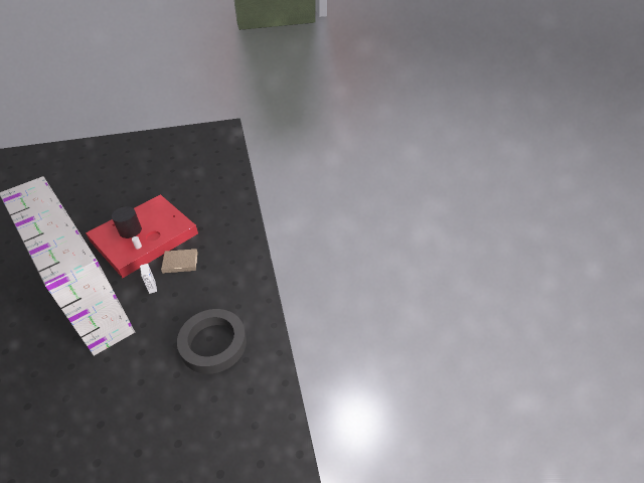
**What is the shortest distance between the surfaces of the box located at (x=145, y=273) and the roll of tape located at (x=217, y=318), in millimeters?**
112 mm

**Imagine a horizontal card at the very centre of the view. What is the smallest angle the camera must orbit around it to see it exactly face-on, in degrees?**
44°

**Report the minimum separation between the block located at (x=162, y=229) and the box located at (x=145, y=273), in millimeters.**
47 mm

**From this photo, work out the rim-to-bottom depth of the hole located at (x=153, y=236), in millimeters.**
7 mm

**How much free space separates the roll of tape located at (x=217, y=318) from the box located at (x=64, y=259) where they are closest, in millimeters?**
86 mm

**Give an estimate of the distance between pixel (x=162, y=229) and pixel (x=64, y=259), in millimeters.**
280 mm

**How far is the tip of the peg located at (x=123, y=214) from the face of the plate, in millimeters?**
45 mm

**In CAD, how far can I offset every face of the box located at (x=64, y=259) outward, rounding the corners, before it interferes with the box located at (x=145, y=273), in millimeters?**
55 mm

